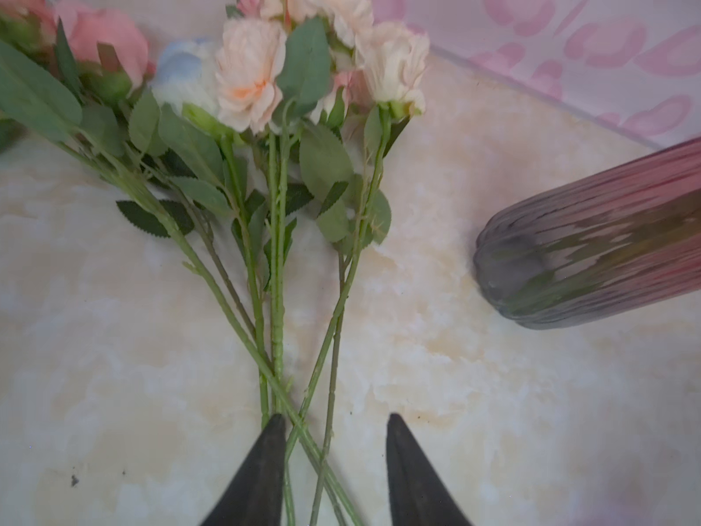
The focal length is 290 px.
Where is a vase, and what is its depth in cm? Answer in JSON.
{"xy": [649, 231], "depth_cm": 15.7}
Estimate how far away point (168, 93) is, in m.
0.195
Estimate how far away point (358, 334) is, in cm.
23.0
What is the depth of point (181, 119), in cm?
20.0
